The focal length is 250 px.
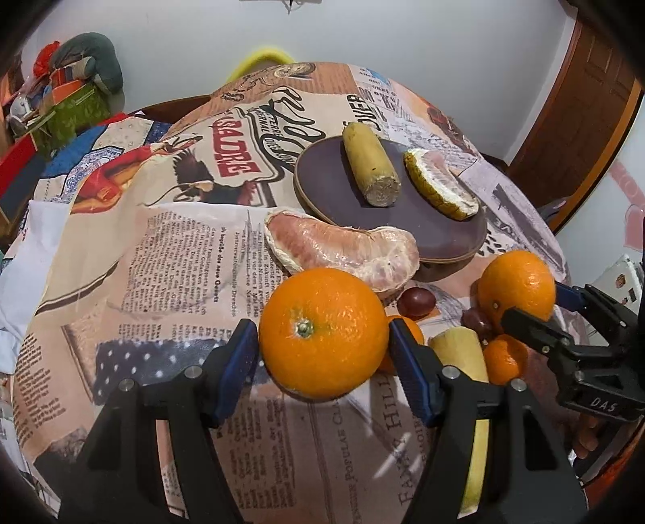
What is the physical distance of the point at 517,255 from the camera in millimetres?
136

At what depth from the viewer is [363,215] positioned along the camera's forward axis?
0.20 m

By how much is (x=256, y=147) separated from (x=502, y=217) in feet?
1.02

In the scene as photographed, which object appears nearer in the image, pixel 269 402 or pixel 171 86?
pixel 269 402

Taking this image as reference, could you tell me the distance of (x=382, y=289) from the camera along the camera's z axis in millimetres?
140

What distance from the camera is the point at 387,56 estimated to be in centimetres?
103.2

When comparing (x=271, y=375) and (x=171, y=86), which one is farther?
(x=171, y=86)

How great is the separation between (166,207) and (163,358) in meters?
0.12

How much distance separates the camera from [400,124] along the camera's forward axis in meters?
0.40

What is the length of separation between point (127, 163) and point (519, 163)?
2.51 metres

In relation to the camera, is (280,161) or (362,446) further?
(280,161)

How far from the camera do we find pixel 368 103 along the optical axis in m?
0.41

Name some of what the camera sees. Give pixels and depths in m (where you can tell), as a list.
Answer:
- wooden door [580, 92]
- peeled pomelo segment [342, 250]: 0.148 m
- dark plate [330, 184]: 0.211 m
- large orange [322, 332]: 0.095 m

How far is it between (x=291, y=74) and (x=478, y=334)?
1.821 ft

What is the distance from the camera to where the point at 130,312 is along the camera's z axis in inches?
4.57

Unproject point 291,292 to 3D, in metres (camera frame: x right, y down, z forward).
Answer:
(-0.014, 0.014, 0.109)

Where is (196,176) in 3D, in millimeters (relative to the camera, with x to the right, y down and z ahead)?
(-111, -73, 187)

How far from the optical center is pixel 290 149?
0.26m
